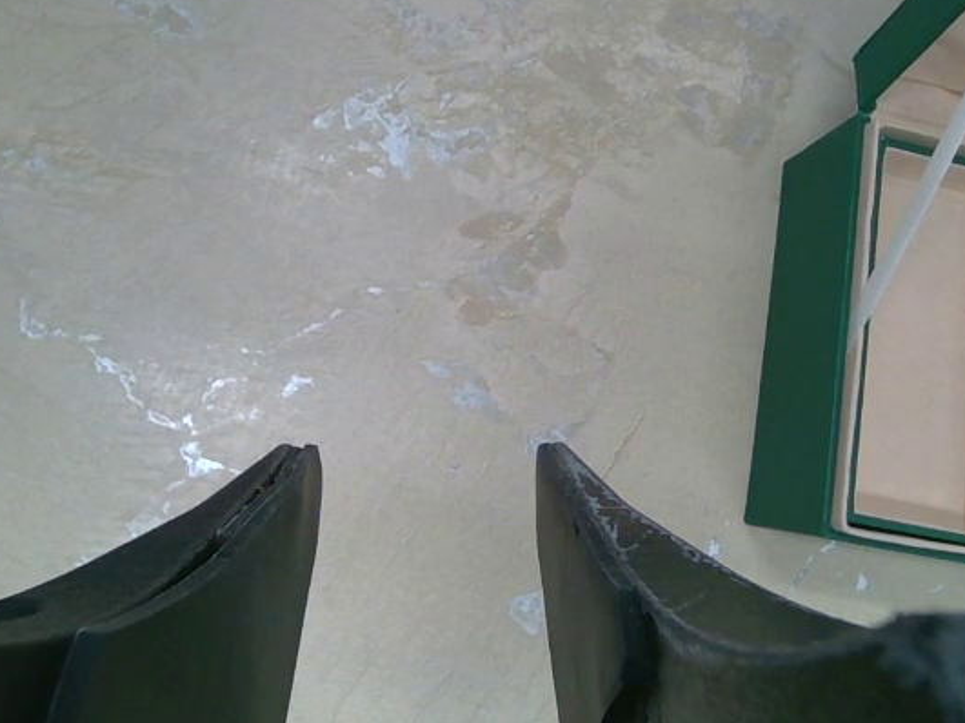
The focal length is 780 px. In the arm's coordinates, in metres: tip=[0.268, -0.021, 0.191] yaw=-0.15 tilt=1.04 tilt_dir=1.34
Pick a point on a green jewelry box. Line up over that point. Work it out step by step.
Green jewelry box: pixel (955, 444)
Going straight down, the gripper lands at: (384, 476)
Gap right in the picture ≈ 0.227 m
Gap up in the picture ≈ 0.013 m
Picture right, in the arm's axes = (cos(yaw), sin(yaw)) = (cos(-0.15), sin(-0.15)) = (0.989, -0.149)
Picture up, in the arm's axes = (-sin(yaw), cos(yaw)) = (0.149, 0.989)
Move = gap right * picture right + gap up * picture up = 0.227 * (0.989, -0.149) + 0.013 * (0.149, 0.989) = (0.226, -0.021) m
Goal = tip + move = (0.268, -0.021) + (0.226, -0.021) = (0.494, -0.042) m
Length of the move = sqrt(0.226^2 + (-0.021)^2) = 0.227 m
Lined up already (within 0.02 m)? 0.227 >= 0.02, so no
